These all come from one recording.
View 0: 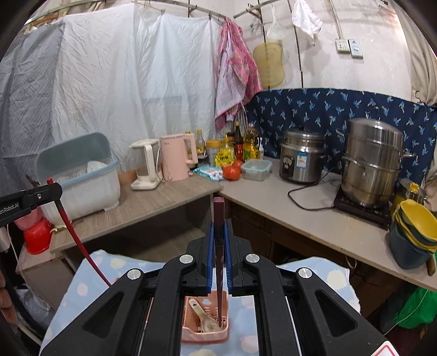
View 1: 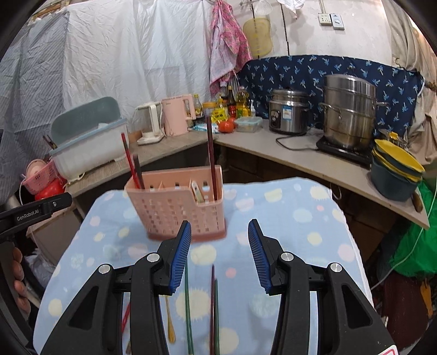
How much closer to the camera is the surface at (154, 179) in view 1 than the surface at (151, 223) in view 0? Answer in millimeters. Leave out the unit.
728
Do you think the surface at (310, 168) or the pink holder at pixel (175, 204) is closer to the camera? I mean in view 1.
pink holder at pixel (175, 204)
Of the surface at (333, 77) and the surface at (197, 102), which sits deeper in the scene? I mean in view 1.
surface at (197, 102)
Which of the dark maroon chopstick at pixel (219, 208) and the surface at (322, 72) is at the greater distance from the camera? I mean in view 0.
surface at (322, 72)
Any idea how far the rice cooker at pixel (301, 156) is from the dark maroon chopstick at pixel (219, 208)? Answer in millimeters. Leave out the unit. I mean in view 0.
759
